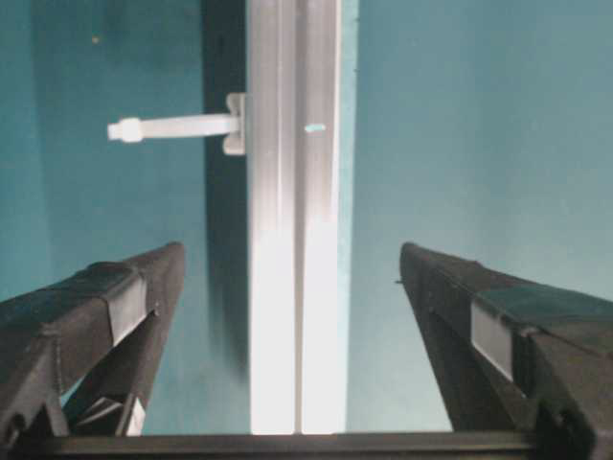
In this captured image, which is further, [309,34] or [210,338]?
[210,338]

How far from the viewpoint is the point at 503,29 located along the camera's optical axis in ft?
0.837

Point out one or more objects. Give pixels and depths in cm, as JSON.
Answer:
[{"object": "rail", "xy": [292, 192], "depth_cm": 21.1}]

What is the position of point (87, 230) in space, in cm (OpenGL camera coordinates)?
(-9.3, -0.2, -27.3)

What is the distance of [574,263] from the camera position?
0.909 feet

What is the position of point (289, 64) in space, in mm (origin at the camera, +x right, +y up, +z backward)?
(-2, 53, -202)

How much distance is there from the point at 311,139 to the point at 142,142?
0.306 feet

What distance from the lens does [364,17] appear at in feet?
0.837

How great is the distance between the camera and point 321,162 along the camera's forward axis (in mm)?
207

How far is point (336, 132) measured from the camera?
20.5cm

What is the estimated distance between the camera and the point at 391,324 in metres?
0.284

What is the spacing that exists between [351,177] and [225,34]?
0.082 m

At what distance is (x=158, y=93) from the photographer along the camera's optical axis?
26.0cm

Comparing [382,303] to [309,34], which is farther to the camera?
[382,303]

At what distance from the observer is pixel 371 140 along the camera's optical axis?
0.874ft

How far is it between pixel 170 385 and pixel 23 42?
0.543 feet

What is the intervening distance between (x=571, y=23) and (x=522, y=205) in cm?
7.9

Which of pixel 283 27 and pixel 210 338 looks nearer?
pixel 283 27
